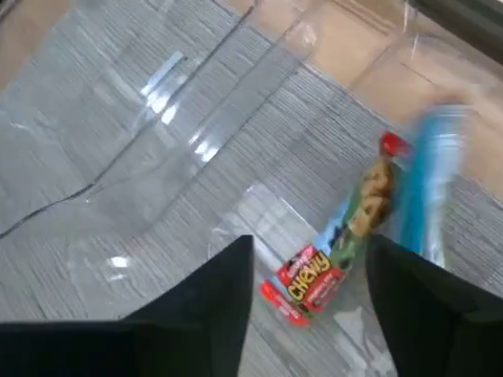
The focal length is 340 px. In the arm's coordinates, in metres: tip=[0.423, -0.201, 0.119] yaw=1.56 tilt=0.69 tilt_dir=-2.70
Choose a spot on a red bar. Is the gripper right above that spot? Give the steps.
Red bar: at (330, 257)
Spot straight below the gripper: (353, 262)
Offset right in the picture ≈ -0.013 m
Offset up in the picture ≈ 0.003 m
Picture right, in the arm's axes = (cos(yaw), sin(yaw)) = (cos(1.56), sin(1.56)) = (0.011, 1.000)
Picture up, in the arm's axes = (-sin(yaw), cos(yaw)) = (-1.000, 0.011)
Move = offset right · picture right + offset up · picture up = -0.013 · (0.011, 1.000) + 0.003 · (-1.000, 0.011) = (-0.003, -0.013) m
New position = tip + move = (0.423, -0.201) + (-0.003, -0.013) = (0.420, -0.214) m
Length of the move = √((-0.003)² + (-0.013)²) = 0.013 m
Lined up (within 0.02 m)? 0.013 < 0.02, so yes
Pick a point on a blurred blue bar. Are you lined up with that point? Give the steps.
Blurred blue bar: at (429, 189)
Spot straight below the gripper: (353, 262)
Offset right in the picture ≈ 0.048 m
Offset up in the picture ≈ 0.044 m
Picture right, in the arm's axes = (cos(yaw), sin(yaw)) = (cos(1.56), sin(1.56)) = (0.011, 1.000)
Picture up, in the arm's axes = (-sin(yaw), cos(yaw)) = (-1.000, 0.011)
Move = offset right · picture right + offset up · picture up = 0.048 · (0.011, 1.000) + 0.044 · (-1.000, 0.011) = (-0.043, 0.048) m
New position = tip + move = (0.423, -0.201) + (-0.043, 0.048) = (0.380, -0.153) m
Length of the move = √((-0.043)² + 0.048²) = 0.064 m
Lined up (within 0.02 m)? 0.064 ≥ 0.02, so no
